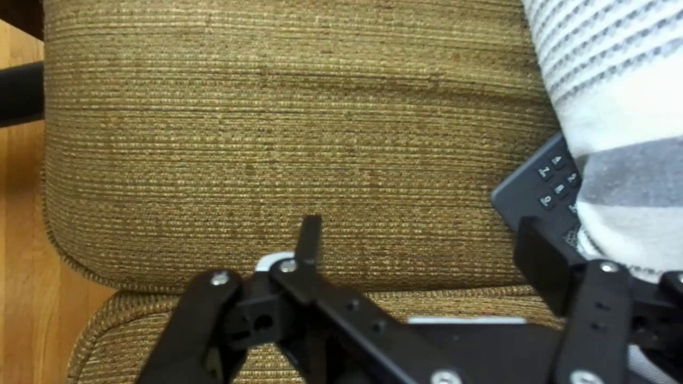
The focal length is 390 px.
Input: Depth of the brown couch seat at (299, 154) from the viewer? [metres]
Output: 0.22 metres
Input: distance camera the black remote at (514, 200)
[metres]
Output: 0.22 metres
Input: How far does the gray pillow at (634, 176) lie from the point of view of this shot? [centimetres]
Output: 15 centimetres
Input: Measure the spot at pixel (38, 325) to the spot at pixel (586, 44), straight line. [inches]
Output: 37 inches
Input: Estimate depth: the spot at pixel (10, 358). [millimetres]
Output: 728 millimetres
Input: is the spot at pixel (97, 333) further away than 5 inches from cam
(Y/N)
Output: Y
